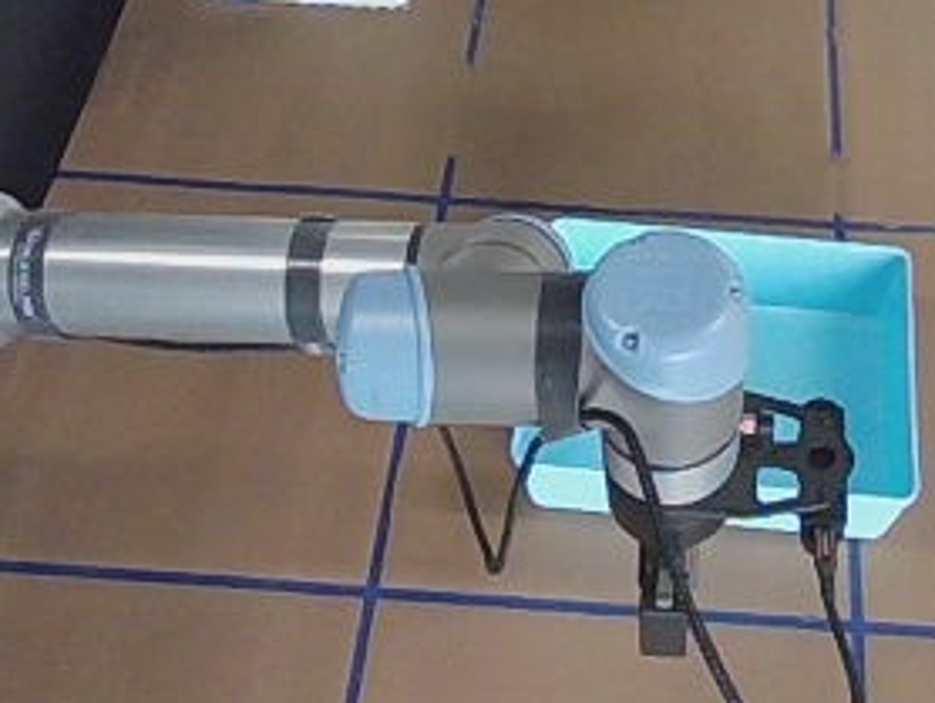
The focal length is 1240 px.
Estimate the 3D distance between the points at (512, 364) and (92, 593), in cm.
63.6
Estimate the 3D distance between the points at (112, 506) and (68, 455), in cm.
6.8
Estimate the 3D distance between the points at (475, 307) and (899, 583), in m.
0.600
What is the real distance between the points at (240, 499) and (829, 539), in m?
0.604
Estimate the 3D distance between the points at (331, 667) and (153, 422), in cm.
28.9
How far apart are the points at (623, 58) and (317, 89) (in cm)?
33.4
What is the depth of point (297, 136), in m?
1.300
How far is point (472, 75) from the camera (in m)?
1.353
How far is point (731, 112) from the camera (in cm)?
132.1
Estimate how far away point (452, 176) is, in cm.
126.7
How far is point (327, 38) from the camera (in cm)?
138.5
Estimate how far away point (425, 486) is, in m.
1.074
